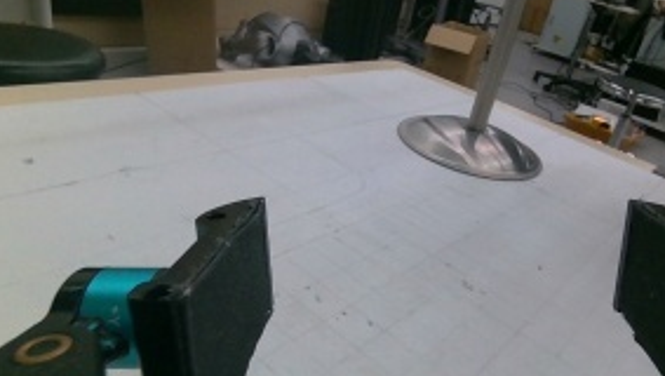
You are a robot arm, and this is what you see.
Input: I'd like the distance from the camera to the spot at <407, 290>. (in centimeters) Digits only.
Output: 28.3
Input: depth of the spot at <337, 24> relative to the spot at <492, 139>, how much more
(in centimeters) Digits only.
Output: 264.3
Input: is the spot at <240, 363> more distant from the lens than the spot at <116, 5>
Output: no
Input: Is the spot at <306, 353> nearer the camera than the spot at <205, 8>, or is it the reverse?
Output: spot at <306, 353>
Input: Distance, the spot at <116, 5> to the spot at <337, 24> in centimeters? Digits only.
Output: 129.1
